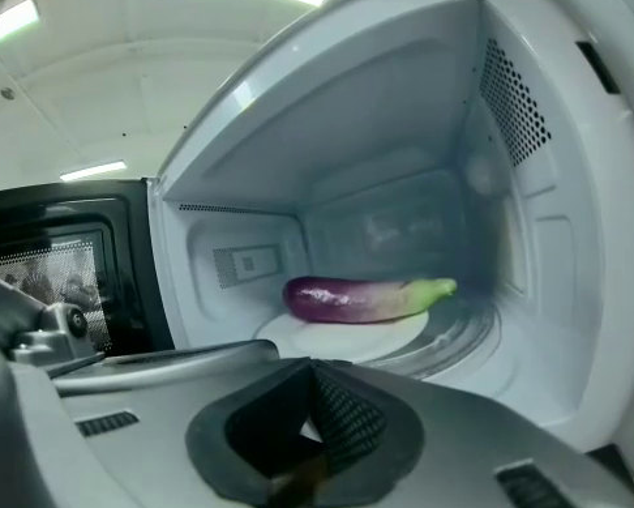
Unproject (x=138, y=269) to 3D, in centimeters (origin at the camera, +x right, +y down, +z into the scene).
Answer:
(-17.3, 1.4, 15.1)

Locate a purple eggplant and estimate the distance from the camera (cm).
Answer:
(362, 299), 15.6 cm

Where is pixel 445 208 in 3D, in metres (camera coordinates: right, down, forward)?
(0.185, -0.067, 0.255)

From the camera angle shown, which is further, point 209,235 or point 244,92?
point 209,235

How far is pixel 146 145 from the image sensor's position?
2558mm

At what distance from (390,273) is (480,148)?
0.238m

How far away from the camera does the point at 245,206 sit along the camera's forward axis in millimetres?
267

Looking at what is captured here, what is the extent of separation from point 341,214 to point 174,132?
3.920 meters

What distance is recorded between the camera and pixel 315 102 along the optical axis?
102 millimetres

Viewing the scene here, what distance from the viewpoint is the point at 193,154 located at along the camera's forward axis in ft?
0.415

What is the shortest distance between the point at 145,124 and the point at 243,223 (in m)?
3.812

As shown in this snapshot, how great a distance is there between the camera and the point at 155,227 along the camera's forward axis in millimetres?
167

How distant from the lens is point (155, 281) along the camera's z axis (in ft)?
0.531

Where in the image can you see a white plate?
[342, 338]

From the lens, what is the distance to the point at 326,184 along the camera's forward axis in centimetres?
29.6

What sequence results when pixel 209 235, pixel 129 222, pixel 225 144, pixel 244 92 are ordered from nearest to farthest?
pixel 244 92 < pixel 225 144 < pixel 129 222 < pixel 209 235

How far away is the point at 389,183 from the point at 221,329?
0.311 m

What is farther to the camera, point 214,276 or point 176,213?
point 214,276

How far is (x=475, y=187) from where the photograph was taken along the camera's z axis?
15.5 cm
